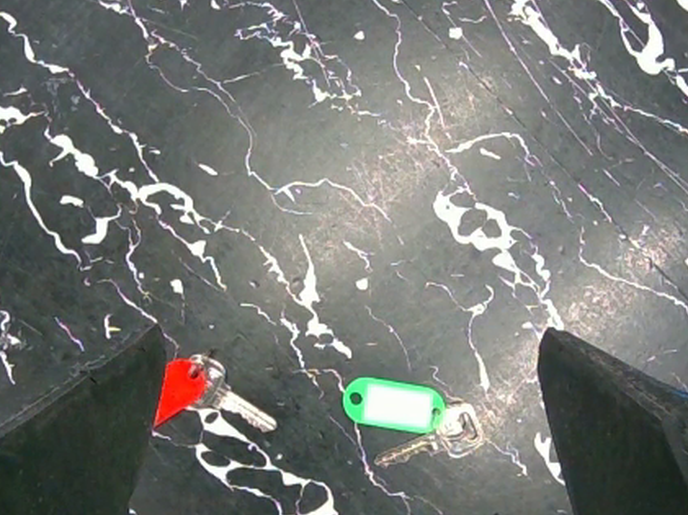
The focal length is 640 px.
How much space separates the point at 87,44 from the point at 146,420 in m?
0.253

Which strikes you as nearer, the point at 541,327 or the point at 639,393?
the point at 639,393

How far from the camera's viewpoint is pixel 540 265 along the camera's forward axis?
315 millimetres

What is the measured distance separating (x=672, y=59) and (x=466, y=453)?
0.741ft

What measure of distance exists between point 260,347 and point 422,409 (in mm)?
84

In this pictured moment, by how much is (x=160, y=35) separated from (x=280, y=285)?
0.142 m

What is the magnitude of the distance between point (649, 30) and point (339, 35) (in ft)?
0.526

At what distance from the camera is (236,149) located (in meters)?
0.322

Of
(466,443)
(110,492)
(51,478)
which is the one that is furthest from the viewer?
(466,443)

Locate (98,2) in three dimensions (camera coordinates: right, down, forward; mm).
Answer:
(-126, -131, 331)

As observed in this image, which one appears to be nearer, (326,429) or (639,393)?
(639,393)

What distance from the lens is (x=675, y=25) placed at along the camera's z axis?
32.6 centimetres

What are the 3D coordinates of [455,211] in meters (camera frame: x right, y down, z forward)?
(0.055, -0.023, 0.318)

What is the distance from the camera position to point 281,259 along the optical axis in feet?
1.040

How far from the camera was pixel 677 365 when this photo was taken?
30.9 cm

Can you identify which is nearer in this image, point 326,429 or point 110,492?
point 110,492

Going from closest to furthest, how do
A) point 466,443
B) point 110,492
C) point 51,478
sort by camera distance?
point 51,478 → point 110,492 → point 466,443

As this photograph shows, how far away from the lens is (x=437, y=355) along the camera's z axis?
311 millimetres

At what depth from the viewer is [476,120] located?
0.322 meters

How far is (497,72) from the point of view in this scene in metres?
0.324

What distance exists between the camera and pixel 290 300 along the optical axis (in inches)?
12.40

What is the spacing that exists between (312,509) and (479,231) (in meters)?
0.157

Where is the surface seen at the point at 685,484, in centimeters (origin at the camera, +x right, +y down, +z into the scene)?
(4.5, 3.0, 8.1)
